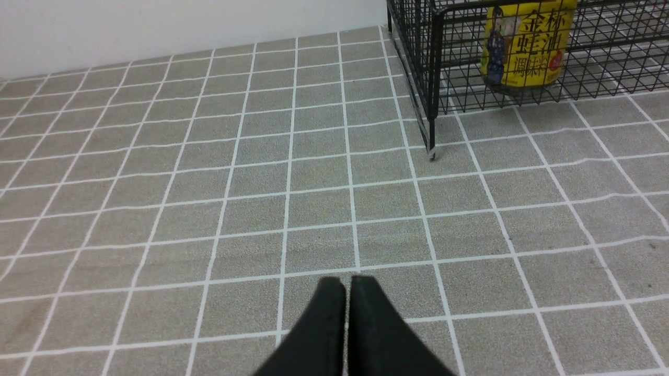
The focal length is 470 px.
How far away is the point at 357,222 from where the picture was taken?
0.324m

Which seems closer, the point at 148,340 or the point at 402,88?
the point at 148,340

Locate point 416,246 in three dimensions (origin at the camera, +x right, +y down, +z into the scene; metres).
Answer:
(0.051, 0.034, 0.303)

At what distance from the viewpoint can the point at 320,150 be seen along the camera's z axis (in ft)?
1.275

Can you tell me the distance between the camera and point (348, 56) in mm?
506

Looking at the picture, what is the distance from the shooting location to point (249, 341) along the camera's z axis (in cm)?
26.4

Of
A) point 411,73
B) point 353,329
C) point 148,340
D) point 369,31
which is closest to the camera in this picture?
point 353,329

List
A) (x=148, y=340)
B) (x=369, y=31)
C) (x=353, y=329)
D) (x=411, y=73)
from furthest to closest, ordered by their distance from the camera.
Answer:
(x=369, y=31), (x=411, y=73), (x=148, y=340), (x=353, y=329)

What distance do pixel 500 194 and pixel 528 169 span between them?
0.035 metres

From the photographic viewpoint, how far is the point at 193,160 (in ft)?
1.296

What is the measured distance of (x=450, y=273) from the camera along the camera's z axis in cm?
28.5

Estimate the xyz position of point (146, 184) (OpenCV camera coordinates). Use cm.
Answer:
(-15.1, -0.7, 37.6)

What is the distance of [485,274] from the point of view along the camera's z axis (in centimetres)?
28.2

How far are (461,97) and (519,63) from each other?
0.342 ft

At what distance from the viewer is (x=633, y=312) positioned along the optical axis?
25.6 cm

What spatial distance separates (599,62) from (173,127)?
0.393 m

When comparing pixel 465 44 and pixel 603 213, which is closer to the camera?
pixel 603 213

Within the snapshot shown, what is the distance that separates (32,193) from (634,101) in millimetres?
495

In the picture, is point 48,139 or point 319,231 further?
point 48,139

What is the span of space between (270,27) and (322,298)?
1.619 ft

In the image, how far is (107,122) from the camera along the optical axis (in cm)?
45.0

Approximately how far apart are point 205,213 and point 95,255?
7.7 centimetres

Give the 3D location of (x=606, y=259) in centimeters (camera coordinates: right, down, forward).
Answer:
(16.0, 3.9, 28.2)
